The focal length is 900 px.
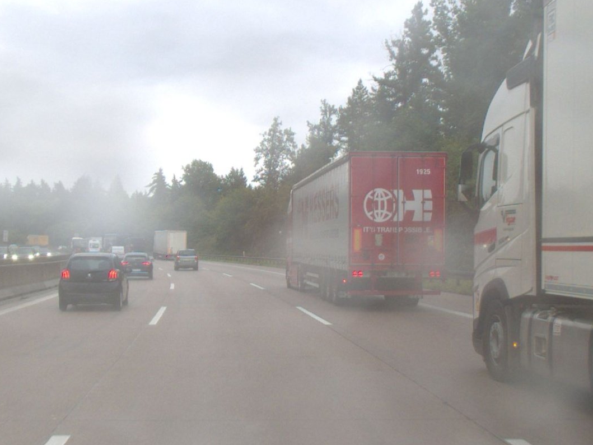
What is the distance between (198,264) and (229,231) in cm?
4638

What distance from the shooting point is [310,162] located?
22.5 m

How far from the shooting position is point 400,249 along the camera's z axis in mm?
22614

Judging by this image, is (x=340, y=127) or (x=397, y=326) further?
(x=340, y=127)

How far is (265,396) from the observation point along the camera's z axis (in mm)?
9758

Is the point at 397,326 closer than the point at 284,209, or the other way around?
the point at 397,326

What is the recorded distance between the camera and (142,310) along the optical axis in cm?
2347

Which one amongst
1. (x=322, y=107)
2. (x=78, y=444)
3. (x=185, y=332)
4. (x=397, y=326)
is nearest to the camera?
(x=78, y=444)

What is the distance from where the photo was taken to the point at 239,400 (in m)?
9.37

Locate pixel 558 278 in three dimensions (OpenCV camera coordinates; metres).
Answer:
(2.68, 0.55, 9.38)

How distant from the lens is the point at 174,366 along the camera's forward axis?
1193 cm

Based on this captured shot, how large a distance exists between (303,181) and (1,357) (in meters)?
10.9

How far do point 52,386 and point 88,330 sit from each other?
7343 mm

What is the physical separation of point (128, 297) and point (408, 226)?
705 centimetres

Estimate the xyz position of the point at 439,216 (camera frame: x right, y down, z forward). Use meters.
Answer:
(3.55, -0.13, 22.76)

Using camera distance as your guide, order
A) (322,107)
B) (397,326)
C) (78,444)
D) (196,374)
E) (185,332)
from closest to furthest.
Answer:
1. (78,444)
2. (196,374)
3. (185,332)
4. (397,326)
5. (322,107)

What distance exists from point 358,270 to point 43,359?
36.2 ft

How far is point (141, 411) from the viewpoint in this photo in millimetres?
8803

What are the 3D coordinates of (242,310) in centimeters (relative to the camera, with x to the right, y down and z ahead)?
(-134, 206, 2225)

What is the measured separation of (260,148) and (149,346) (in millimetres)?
8678

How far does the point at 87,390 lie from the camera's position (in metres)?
9.95

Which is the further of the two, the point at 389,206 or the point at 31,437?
the point at 389,206

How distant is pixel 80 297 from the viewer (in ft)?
69.9
